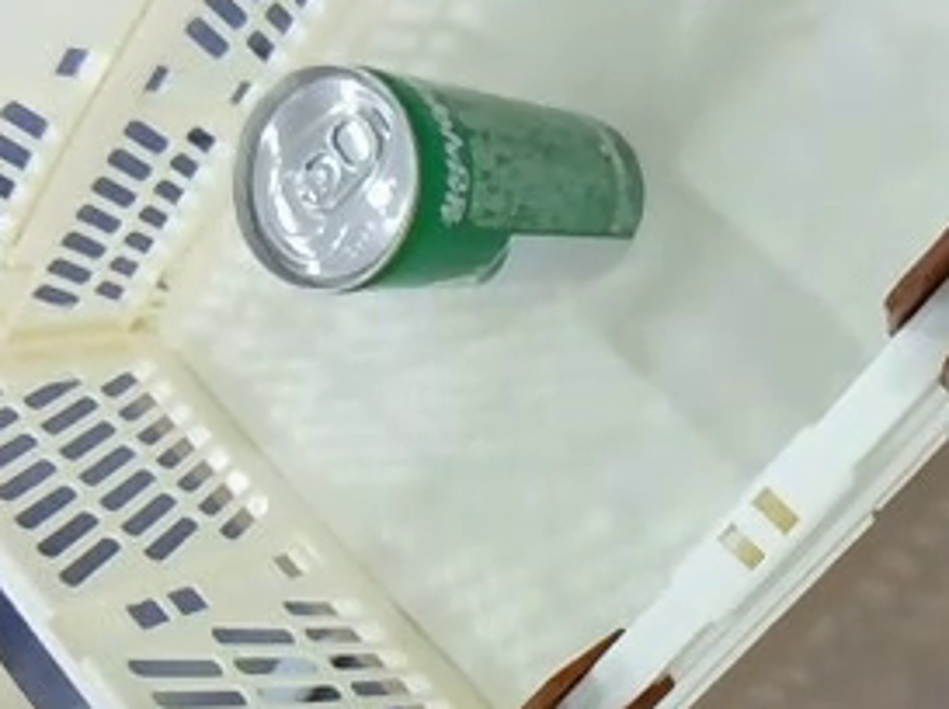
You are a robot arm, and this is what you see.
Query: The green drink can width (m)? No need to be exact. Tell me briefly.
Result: In reality, the green drink can is 0.05m wide.
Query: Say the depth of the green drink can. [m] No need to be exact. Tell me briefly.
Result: From the viewpoint of this photo, the green drink can is 0.26m away.
